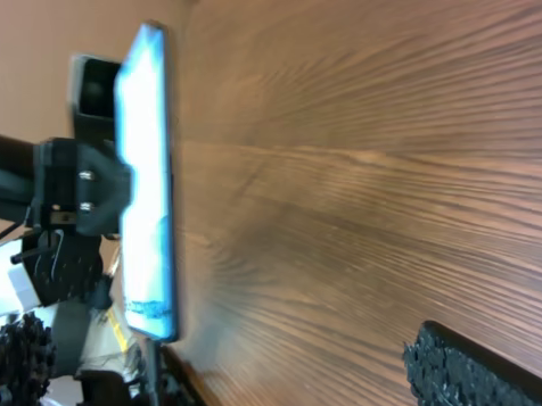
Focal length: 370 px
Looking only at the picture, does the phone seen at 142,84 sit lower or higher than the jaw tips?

higher

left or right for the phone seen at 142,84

left

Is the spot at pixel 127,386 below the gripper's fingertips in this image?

yes

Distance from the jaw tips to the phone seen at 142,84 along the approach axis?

approximately 0.127 metres

